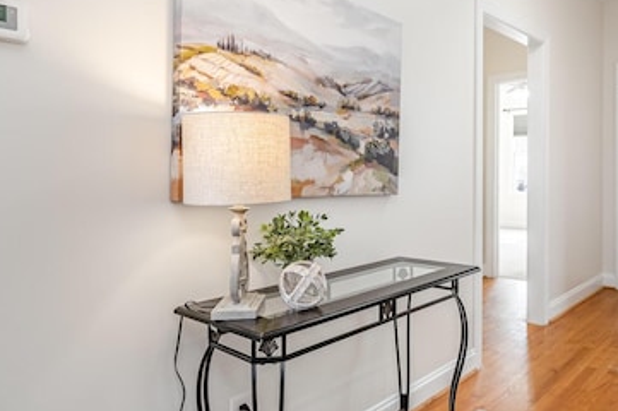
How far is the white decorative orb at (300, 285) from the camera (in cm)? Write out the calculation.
Edge pixels: (277, 285), (328, 285)
Physical size ≈ 14.4 cm
Apparent size = 328 − 277 = 51 px
Focal length ≈ 530 px
Depth = focal length × physical size / apparent size = 530 × 14.4 / 51 = 149.6 cm
